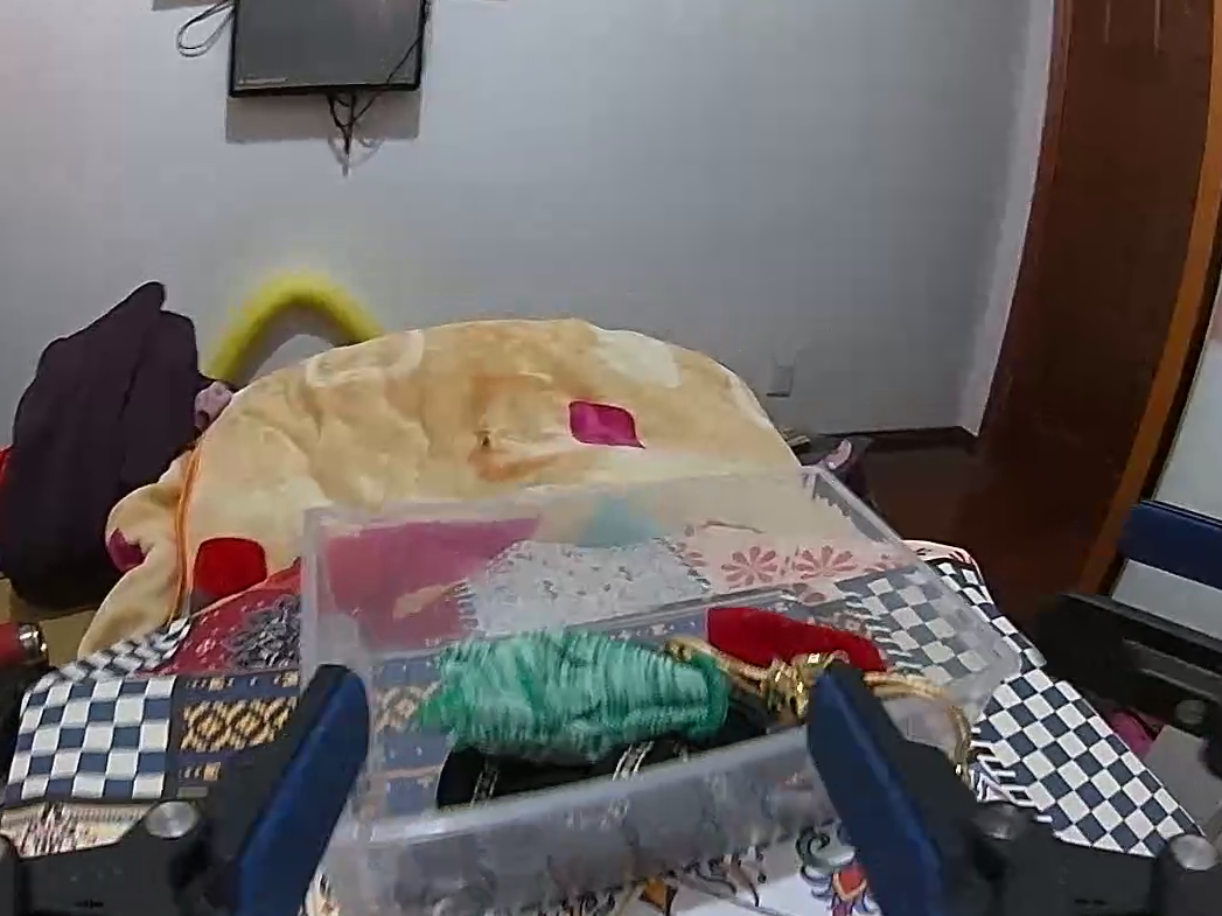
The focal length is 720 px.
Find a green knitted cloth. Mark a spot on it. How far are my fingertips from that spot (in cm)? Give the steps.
Where the fingertips would meet: pixel (588, 675), depth ~ 13.1 cm
Green knitted cloth: pixel (540, 696), depth ~ 22.3 cm
Forward = object depth - fingertip depth = 22.3 - 13.1 = 9.2 cm
Right of the fingertips ~ -1.5 cm
Down from the fingertips ~ 3.2 cm
Total distance = sqrt(forward**2 + right**2 + down**2) = sqrt(9.2**2 + (-1.5)**2 + 3.2**2) = 9.9 cm
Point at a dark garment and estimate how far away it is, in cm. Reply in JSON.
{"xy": [106, 412], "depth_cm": 68.7}
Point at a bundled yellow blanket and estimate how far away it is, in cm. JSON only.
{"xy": [482, 406], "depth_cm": 80.8}
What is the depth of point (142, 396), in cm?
72.7
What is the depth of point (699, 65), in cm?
146.8
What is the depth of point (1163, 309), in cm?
148.9
